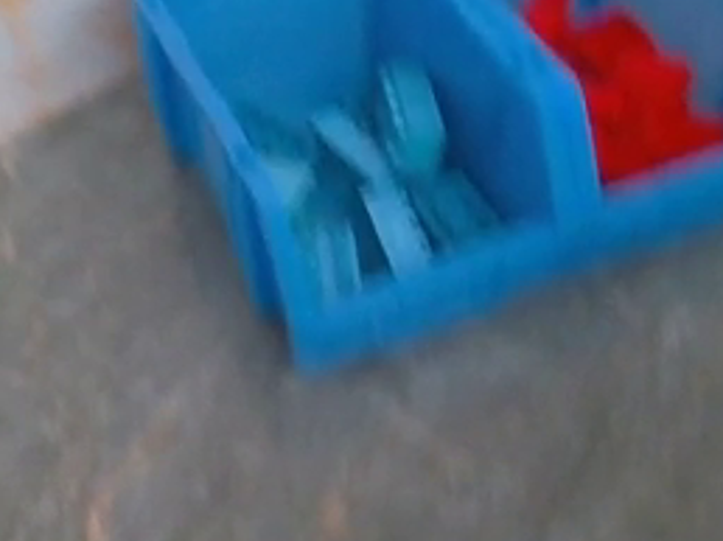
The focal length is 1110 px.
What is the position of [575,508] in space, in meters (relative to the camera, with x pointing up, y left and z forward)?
(-0.111, -0.099, 0.515)

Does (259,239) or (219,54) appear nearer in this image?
(259,239)

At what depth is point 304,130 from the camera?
68.2 cm

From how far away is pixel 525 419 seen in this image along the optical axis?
548 mm

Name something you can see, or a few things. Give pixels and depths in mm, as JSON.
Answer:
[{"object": "bright blue bin", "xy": [446, 295], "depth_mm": 546}]

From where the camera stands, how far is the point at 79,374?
1.860 ft

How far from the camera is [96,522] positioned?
508mm

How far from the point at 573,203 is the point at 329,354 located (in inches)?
5.41

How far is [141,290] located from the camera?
0.605m

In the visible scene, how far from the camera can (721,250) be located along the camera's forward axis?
2.041ft

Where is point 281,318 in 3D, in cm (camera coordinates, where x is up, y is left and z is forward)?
(-2.6, 4.3, 59.1)

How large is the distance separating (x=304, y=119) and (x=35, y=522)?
30.5 centimetres

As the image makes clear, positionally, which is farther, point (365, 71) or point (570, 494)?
point (365, 71)

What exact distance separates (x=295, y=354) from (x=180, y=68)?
0.154 m

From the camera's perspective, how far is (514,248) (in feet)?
1.802

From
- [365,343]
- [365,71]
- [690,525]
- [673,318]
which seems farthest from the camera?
[365,71]

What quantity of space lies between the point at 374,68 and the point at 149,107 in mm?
143

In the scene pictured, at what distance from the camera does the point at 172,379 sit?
1.851ft
